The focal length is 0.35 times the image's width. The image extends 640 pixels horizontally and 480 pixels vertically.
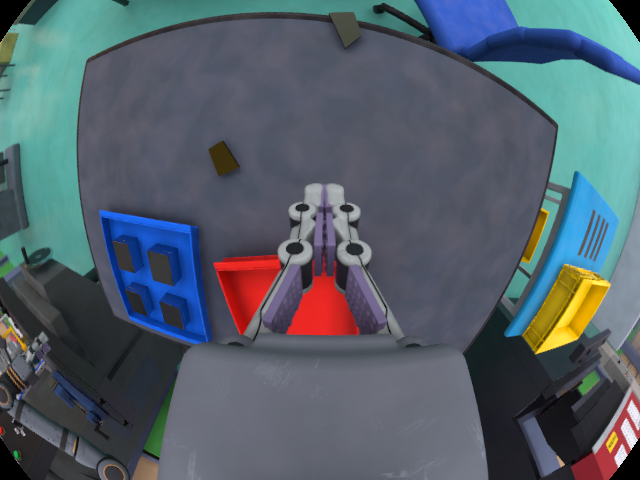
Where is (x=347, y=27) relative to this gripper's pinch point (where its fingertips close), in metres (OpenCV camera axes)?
(0.026, -0.204, 0.022)

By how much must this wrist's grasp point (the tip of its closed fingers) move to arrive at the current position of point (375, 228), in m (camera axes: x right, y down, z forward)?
(0.062, 0.004, 0.120)

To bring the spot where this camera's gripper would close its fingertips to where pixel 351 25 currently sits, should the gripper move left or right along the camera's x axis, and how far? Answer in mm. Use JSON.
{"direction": "right", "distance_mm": 30}

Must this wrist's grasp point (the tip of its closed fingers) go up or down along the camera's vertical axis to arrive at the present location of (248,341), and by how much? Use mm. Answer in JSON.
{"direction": "down", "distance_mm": 49}

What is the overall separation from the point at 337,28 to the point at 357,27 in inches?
0.84

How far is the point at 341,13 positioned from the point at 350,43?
0.042 metres

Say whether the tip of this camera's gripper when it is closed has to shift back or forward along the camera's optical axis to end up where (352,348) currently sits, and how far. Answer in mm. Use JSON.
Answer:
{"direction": "back", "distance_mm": 86}

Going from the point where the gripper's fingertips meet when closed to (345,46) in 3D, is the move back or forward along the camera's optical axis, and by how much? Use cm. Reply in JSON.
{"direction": "forward", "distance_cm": 3.3}

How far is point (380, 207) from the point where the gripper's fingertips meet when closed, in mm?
129

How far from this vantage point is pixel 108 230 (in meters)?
0.255

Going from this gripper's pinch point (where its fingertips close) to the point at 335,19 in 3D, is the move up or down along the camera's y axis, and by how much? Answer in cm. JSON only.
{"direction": "up", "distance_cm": 21.4}

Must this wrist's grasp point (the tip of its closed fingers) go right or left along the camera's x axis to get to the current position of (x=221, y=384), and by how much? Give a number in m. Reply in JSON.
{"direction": "left", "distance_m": 0.024}

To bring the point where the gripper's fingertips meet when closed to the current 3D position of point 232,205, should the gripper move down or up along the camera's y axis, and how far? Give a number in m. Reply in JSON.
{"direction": "up", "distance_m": 0.023}

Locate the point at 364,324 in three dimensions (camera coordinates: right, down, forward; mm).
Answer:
(17, 32, 81)

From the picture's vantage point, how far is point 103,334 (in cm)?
68.8

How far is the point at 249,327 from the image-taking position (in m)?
0.074

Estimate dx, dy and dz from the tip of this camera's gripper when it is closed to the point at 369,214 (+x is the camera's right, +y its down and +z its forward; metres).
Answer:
(0.054, -0.011, 0.113)

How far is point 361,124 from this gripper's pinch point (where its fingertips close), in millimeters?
132

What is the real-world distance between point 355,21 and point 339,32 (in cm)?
2.4

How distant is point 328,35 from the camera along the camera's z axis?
0.559ft
